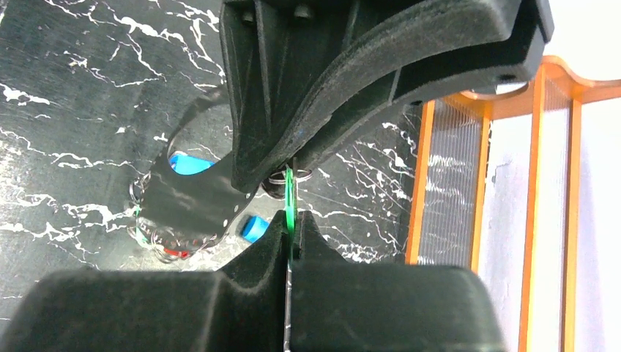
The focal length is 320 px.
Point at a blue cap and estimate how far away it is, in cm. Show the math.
Position in the image: (255, 227)
Edges: (247, 240), (262, 218)
Span in the image = sqrt((262 - 247)^2 + (240 - 218)^2) = 27 px
Actual span: about 2.6 cm
Depth = focal length * actual span / span in the image = 320 * 2.6 / 27 = 30.8 cm
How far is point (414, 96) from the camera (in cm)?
11.5
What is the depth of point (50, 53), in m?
0.251
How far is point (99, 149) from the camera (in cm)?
26.6
